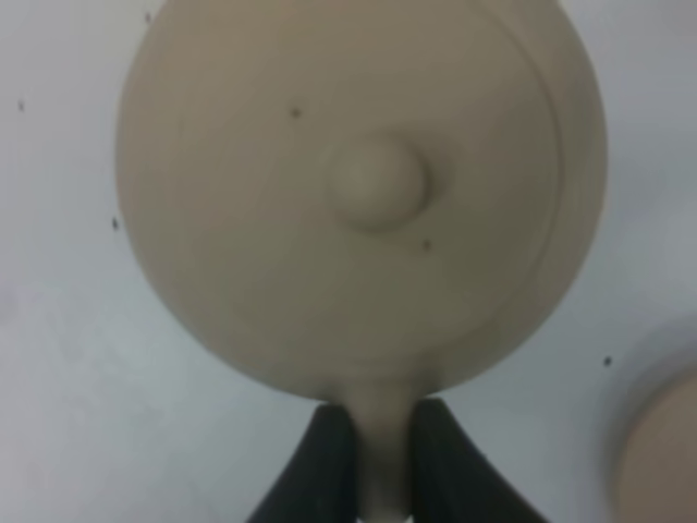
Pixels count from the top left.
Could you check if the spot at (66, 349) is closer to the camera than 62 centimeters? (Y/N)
Y
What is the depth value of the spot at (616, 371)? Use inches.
11.3 inches
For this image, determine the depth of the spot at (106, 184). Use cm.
27.4 centimeters
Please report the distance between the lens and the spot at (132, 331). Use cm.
27.3 centimeters
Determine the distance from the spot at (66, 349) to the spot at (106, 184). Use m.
0.069 meters
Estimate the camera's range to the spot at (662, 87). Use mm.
291 millimeters
